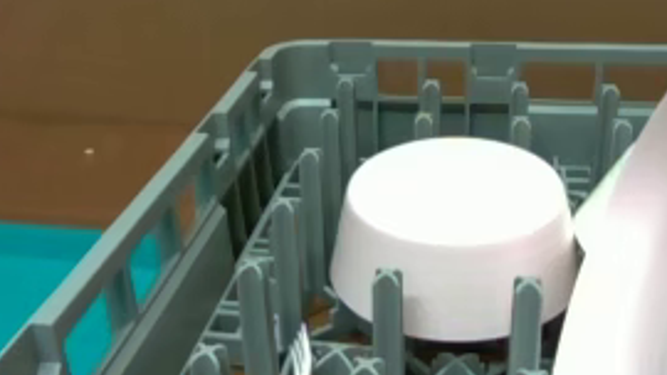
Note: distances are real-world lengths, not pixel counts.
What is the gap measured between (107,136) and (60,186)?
9.0 centimetres

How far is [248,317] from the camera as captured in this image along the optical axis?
0.315 metres

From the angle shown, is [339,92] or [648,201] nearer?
[648,201]

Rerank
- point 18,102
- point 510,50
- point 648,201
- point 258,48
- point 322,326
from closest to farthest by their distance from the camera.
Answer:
1. point 648,201
2. point 322,326
3. point 510,50
4. point 258,48
5. point 18,102

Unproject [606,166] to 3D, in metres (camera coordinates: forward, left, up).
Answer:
(0.502, -0.174, 0.013)

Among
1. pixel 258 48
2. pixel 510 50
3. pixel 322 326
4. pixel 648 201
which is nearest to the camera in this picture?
pixel 648 201

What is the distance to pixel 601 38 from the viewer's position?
1.847 ft

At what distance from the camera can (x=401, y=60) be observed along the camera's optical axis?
52.8cm

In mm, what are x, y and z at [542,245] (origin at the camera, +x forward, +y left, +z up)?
(326, -86, -24)

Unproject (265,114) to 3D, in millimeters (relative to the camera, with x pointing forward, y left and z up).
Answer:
(501, 42, 46)

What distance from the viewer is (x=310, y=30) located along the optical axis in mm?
619

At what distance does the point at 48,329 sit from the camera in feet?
0.886

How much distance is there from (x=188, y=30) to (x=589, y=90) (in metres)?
0.319

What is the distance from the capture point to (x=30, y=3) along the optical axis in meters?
0.677

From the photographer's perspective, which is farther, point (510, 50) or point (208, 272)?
point (510, 50)

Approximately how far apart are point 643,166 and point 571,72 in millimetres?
227

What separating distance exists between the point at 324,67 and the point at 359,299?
0.228 metres

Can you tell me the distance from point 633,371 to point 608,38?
334mm

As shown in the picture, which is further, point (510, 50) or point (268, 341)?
point (510, 50)

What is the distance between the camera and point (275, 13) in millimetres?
621

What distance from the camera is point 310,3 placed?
609 mm

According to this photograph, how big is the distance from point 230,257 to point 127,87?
12.04 inches

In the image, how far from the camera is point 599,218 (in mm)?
329
